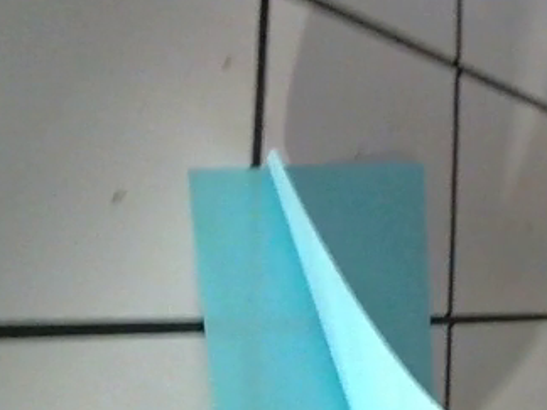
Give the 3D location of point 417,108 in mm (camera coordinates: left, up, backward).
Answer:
(-53, 35, -243)

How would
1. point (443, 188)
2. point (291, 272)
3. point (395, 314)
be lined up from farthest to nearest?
1. point (443, 188)
2. point (395, 314)
3. point (291, 272)

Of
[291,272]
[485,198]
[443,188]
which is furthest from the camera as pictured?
[485,198]

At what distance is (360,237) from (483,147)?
0.284 feet

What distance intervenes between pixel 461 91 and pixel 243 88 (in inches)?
4.40

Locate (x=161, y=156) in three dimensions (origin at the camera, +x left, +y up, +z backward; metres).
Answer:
(0.028, 0.012, -0.171)

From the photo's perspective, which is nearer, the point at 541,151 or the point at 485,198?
the point at 485,198

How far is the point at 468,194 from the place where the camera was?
26.3 cm

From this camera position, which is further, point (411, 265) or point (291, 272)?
point (411, 265)

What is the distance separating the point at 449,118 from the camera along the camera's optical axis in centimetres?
25.7

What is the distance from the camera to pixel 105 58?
163mm

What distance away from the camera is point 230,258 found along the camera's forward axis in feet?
0.60

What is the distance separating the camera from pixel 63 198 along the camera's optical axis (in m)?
0.15

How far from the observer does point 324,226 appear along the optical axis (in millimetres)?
209

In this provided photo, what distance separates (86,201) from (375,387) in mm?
99

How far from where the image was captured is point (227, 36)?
0.19m

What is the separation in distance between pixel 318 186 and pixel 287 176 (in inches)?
0.63

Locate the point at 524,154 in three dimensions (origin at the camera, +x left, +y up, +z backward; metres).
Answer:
(-0.114, 0.023, -0.296)

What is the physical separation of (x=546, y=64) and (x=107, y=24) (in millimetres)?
228

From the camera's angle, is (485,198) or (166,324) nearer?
(166,324)

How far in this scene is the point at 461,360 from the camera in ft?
0.84

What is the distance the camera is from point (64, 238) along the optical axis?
6.07 inches

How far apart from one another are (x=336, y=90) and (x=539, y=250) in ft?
0.48
